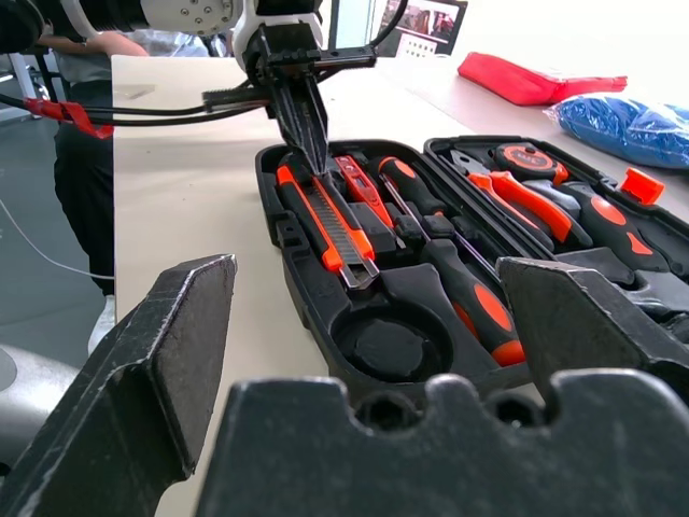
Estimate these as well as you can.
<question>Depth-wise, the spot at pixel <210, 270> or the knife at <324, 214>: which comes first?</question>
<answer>spot at pixel <210, 270></answer>
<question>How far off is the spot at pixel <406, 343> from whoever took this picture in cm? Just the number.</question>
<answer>20.6</answer>
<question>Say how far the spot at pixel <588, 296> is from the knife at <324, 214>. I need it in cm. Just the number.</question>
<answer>20.9</answer>
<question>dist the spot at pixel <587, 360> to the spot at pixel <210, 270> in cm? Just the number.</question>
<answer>7.0</answer>
